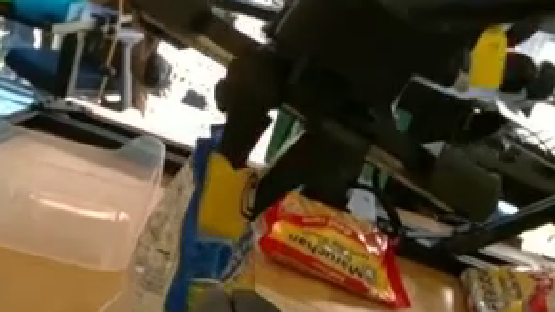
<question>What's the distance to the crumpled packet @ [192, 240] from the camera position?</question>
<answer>26.3 cm</answer>
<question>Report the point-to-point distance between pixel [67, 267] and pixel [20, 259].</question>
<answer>3.8 cm</answer>
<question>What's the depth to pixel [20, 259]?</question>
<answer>45.7 cm</answer>
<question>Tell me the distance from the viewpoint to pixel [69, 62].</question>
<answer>225.5 cm</answer>
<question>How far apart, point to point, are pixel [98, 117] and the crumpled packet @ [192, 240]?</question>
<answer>58.9 cm</answer>
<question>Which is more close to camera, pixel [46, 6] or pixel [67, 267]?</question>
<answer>Pixel [67, 267]</answer>
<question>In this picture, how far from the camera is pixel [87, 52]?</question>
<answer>234.9 cm</answer>
